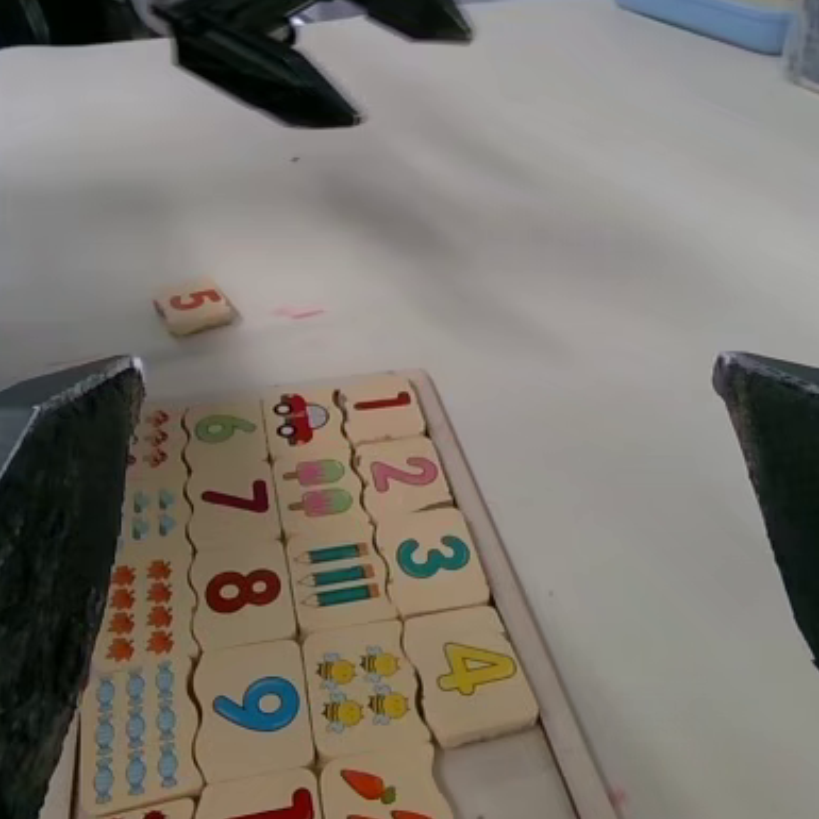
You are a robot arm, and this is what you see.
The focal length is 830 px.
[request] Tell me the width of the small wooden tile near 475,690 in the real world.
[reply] 2.5cm.
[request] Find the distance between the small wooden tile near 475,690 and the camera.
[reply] 20.7cm.
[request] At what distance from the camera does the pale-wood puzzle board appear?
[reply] 19.1cm.
